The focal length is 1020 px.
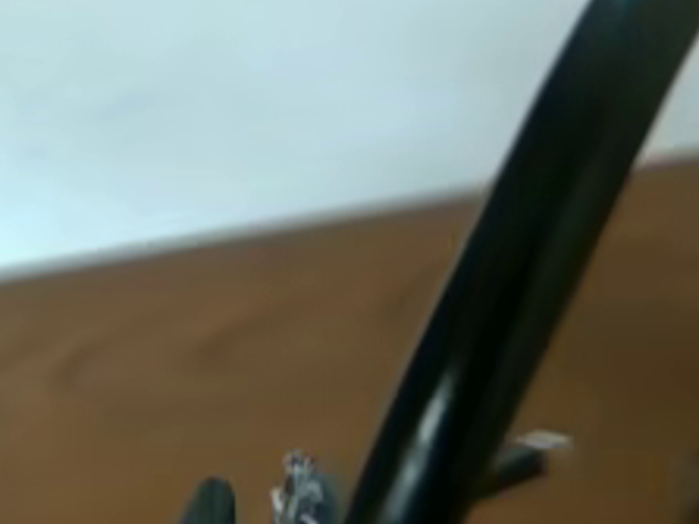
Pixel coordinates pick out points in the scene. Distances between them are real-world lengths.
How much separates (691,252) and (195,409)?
34.2 cm

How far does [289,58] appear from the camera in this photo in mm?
647

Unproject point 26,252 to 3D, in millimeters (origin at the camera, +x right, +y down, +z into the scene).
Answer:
(-254, -8, 776)

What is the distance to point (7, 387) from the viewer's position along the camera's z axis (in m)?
0.72

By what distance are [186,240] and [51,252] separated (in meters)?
0.11

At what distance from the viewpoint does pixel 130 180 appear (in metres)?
0.72

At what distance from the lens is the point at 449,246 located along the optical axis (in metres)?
0.73

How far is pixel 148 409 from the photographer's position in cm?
68.9

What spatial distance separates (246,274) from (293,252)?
3.8 centimetres

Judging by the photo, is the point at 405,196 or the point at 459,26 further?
the point at 405,196

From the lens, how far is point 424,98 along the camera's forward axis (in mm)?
681

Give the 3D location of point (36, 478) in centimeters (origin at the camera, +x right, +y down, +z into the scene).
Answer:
(-21.1, 14.4, 67.0)

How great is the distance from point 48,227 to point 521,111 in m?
0.36

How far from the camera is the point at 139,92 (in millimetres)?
661

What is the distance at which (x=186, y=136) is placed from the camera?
2.278ft

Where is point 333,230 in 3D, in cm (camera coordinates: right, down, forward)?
(-1.4, -2.4, 75.7)

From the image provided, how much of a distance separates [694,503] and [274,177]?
34.1 centimetres

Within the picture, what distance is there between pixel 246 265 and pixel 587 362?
0.25m

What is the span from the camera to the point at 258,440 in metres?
0.66
